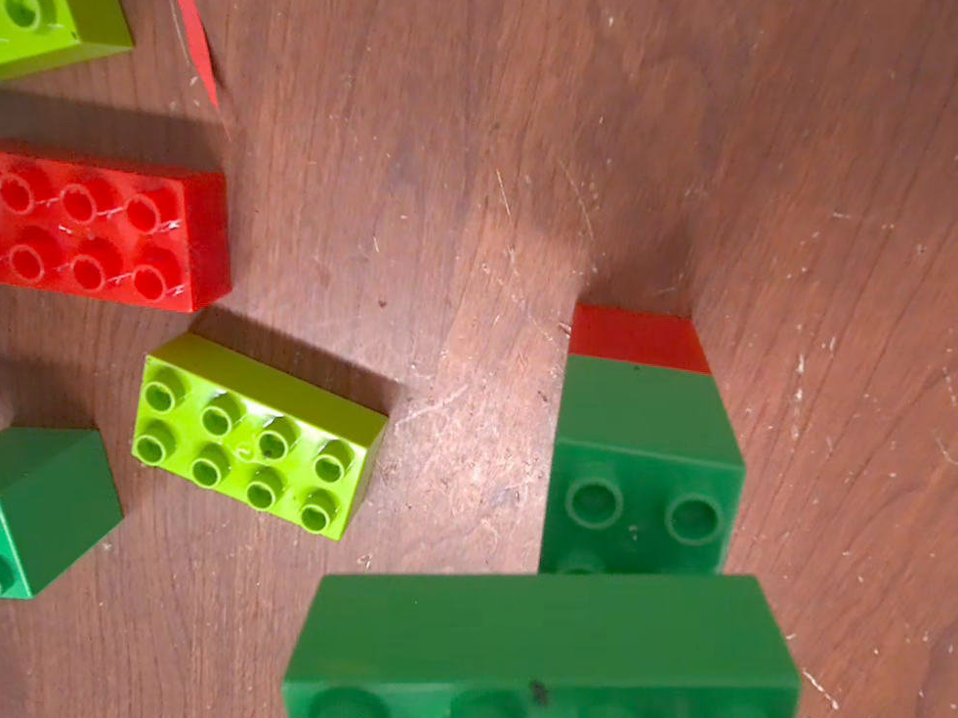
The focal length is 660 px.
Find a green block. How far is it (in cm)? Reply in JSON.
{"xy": [641, 442], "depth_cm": 10.9}
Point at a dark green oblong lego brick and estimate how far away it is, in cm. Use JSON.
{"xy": [543, 647], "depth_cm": 8.2}
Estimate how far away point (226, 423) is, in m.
0.179
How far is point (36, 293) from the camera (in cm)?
19.0
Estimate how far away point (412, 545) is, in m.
0.212
